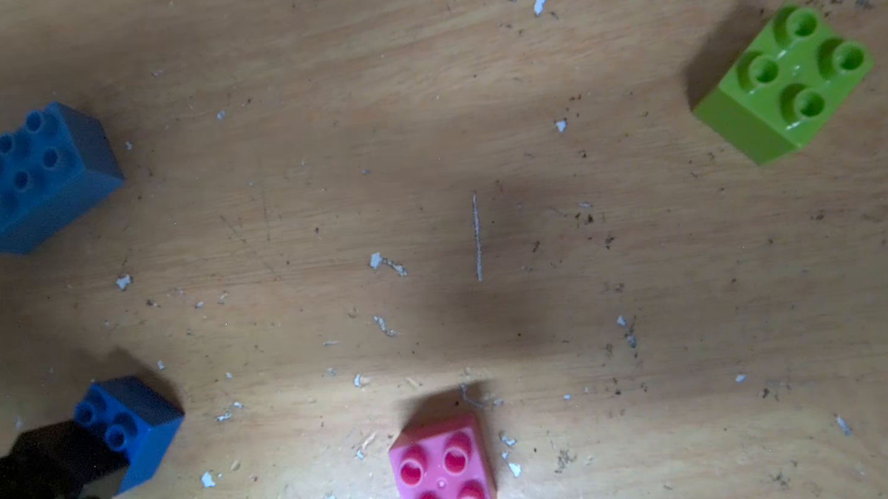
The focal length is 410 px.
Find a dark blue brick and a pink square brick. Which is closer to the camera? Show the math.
Dark blue brick: at (49, 169), depth ≈ 16.4 cm
Pink square brick: at (441, 468), depth ≈ 14.3 cm
Compare the depths: 14.3 < 16.4
Answer: pink square brick
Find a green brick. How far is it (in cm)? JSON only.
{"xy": [798, 70], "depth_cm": 12.7}
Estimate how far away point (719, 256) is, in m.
0.15
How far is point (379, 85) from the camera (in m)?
0.17
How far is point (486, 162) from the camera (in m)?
0.16
